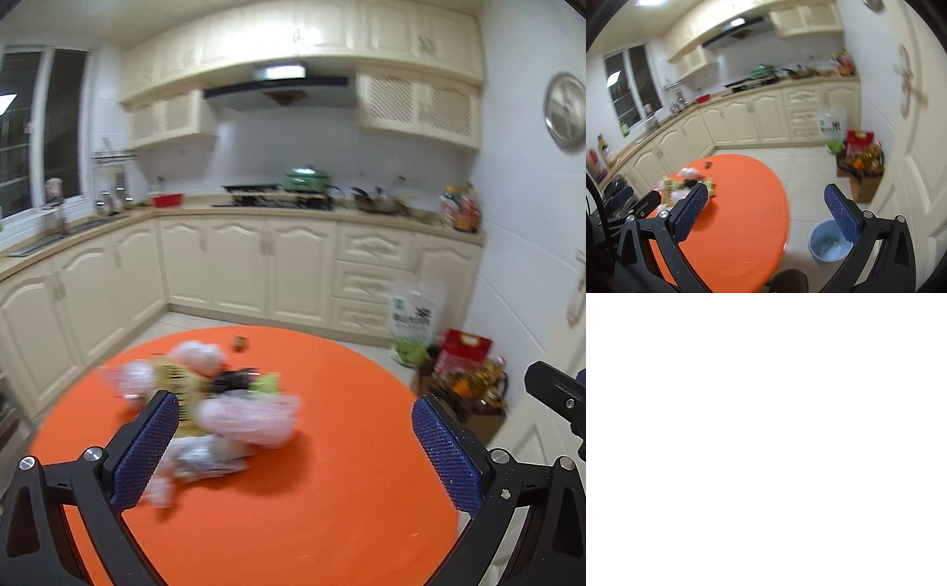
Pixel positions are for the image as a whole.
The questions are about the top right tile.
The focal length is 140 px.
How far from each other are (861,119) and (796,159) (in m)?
0.818

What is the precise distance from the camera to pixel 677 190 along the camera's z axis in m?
0.335

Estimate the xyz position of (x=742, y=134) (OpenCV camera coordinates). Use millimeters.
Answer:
(-285, -149, 1765)

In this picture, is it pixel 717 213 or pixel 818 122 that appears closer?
pixel 717 213

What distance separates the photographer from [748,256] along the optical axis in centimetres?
19.9

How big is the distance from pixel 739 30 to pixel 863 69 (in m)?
1.308

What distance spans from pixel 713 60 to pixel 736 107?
3.060ft

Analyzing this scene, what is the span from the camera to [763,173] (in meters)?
0.395

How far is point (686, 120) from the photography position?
61.55 inches

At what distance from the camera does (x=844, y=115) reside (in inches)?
46.28

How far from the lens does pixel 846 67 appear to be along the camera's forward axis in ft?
3.294

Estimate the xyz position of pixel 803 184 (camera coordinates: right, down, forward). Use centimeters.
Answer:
(34.2, 34.1, 116.5)

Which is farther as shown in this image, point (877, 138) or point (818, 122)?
point (818, 122)

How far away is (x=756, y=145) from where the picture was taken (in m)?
1.789

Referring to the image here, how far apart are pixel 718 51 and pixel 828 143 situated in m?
2.006

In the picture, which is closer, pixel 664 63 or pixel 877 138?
pixel 877 138

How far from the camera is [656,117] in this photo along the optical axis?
5.234 feet
